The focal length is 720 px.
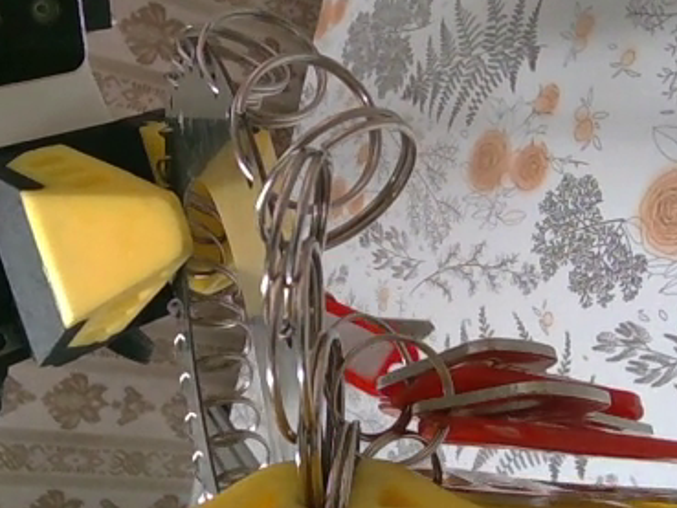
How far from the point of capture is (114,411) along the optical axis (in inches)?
32.86

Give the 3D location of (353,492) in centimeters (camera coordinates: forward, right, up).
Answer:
(8.2, 0.2, -2.7)

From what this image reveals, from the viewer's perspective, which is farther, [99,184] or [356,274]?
[356,274]

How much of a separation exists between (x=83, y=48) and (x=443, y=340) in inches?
12.26

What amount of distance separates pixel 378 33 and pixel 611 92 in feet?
0.98

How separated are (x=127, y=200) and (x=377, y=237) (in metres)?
0.41

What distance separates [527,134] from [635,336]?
0.14 metres

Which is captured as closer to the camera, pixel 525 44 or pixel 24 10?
pixel 24 10

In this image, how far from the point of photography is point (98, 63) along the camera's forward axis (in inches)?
29.89

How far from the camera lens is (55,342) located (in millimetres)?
178

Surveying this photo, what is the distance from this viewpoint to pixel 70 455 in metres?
0.82

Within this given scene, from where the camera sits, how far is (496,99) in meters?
0.46

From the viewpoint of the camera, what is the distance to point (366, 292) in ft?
1.88

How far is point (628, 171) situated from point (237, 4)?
1.892 ft

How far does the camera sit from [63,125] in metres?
0.22

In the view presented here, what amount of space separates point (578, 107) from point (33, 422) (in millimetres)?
680

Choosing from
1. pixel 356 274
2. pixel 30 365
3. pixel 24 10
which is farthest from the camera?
pixel 30 365

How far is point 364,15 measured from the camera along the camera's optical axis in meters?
0.66

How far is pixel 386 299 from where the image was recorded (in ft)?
1.77

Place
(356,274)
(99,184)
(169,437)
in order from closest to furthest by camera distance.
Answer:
(99,184) → (356,274) → (169,437)

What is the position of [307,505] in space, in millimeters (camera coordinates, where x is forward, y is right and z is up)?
(80, -4, -28)

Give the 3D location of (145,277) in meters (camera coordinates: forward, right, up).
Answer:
(0.166, -0.045, -0.006)

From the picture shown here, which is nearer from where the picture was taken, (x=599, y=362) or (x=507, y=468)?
(x=599, y=362)
